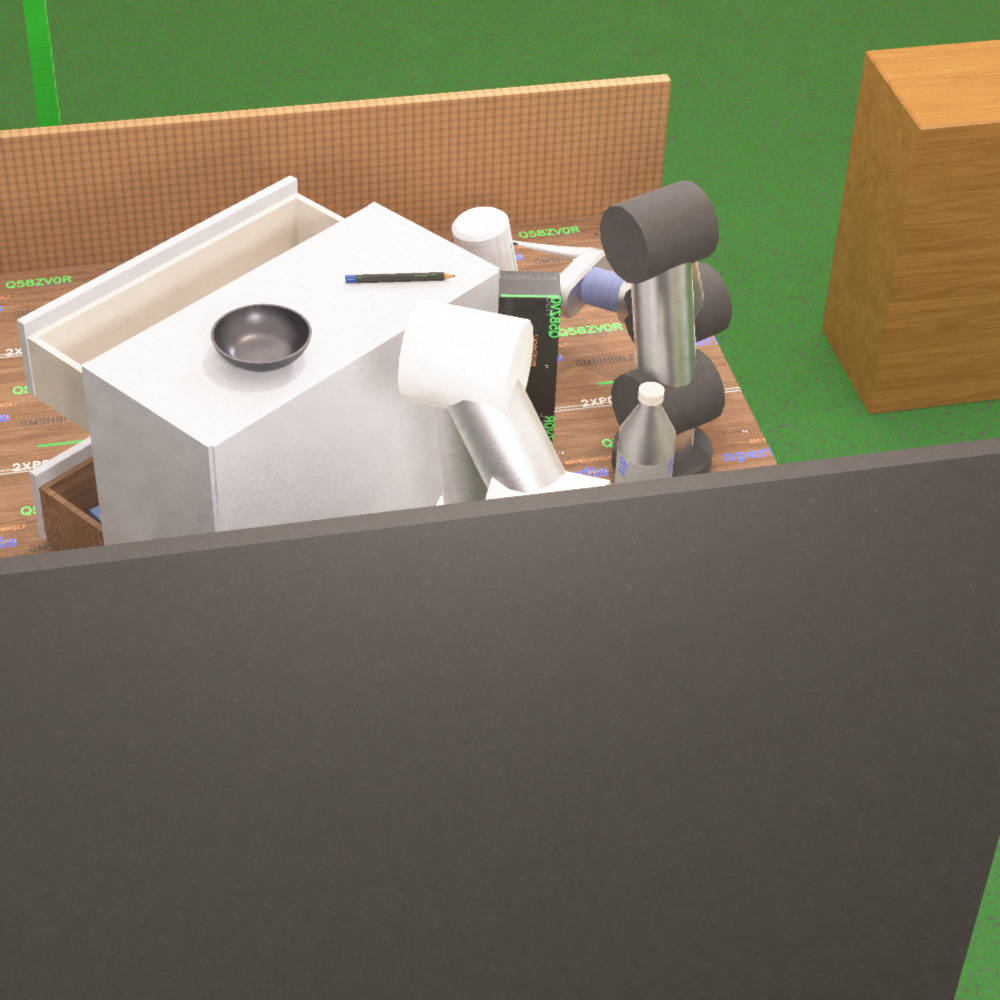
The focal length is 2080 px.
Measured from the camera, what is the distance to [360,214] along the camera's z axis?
2.471 metres

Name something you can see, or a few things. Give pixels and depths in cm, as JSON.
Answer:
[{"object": "bowl", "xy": [261, 336], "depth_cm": 227.3}]

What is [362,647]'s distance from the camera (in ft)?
5.854

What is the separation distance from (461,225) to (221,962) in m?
1.182

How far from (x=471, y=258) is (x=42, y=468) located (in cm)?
57.0

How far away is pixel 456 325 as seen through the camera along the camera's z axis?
6.707 feet

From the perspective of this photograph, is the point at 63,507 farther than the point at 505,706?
Yes

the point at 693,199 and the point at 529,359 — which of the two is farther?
the point at 693,199

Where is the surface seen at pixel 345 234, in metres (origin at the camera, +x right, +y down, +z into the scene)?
(-0.181, -0.310, 2.437)

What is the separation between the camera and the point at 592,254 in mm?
2800

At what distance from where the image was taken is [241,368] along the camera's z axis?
2213 millimetres

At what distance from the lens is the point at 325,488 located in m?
2.322

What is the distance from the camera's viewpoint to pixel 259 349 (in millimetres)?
2256

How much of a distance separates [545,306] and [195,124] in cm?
64.6

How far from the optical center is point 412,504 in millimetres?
2476

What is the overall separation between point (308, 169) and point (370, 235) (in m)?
0.578

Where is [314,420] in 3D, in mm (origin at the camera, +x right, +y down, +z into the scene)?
(-200, -86, 2247)

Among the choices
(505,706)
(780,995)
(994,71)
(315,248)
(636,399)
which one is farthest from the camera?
(994,71)
